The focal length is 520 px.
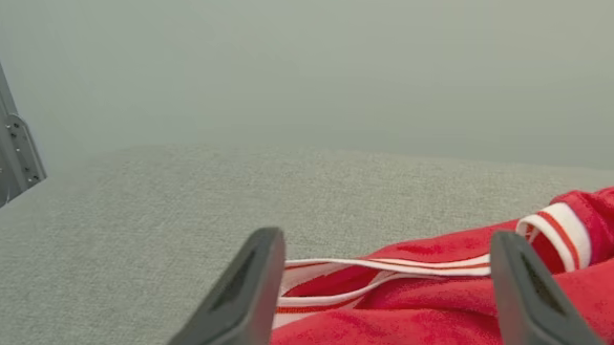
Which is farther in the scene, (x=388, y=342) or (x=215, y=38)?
(x=215, y=38)

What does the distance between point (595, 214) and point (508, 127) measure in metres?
0.528

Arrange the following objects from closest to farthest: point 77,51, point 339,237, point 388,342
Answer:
point 388,342 < point 339,237 < point 77,51

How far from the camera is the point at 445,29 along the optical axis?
64.9 centimetres

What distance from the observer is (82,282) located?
29.6cm

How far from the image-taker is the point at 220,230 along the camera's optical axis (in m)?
0.331

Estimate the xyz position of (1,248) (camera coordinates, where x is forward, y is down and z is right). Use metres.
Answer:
(0.343, 0.049, -0.194)

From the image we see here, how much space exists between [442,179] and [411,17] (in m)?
0.339

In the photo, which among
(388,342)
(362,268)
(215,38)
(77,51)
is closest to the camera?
(388,342)

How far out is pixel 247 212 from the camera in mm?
347

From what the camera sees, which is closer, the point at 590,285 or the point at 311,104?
the point at 590,285

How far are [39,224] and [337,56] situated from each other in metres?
0.447

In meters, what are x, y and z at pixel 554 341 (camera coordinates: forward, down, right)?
(0.076, 0.027, 0.039)

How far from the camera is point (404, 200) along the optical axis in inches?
13.77

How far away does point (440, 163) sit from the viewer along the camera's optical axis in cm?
41.5

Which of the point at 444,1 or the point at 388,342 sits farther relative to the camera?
the point at 444,1

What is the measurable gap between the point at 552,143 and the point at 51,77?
2.447 feet

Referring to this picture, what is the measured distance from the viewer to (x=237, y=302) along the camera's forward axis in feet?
0.280

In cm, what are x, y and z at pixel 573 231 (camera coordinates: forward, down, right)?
(18.2, 2.2, 10.0)

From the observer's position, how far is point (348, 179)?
1.265 ft

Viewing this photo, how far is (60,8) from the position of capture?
77.7cm

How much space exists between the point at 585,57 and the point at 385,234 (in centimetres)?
46.2

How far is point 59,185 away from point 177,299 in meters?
0.202
